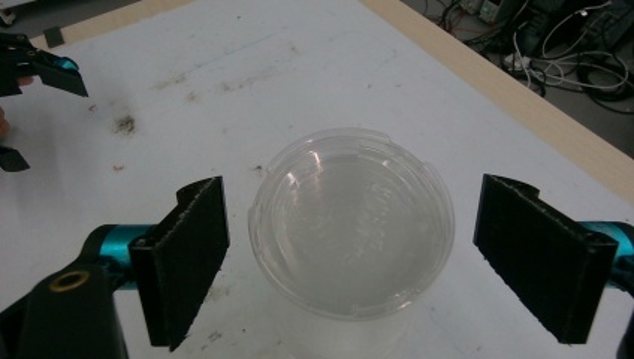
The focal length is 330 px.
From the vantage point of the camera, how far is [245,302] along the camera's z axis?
0.794 ft

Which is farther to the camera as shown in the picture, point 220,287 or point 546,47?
point 546,47

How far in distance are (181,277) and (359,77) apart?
13.07 inches

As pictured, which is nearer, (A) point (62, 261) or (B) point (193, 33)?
(A) point (62, 261)

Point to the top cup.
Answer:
(352, 220)

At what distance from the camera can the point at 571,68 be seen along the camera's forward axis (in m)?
1.285

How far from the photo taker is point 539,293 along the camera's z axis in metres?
0.077

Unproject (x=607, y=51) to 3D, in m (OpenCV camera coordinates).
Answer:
(1.135, -0.497, 1.260)

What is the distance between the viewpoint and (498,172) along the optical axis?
293 mm

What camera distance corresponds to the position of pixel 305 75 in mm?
371

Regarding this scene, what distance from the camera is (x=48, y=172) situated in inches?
12.26

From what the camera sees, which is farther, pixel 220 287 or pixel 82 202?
pixel 82 202

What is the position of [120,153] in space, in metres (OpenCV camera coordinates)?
(-0.194, -0.026, 0.321)

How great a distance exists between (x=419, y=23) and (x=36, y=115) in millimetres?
477

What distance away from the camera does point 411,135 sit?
0.320 m

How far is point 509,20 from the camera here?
1301 mm

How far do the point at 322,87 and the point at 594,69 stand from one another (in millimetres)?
1465

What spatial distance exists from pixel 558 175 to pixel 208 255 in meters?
0.318
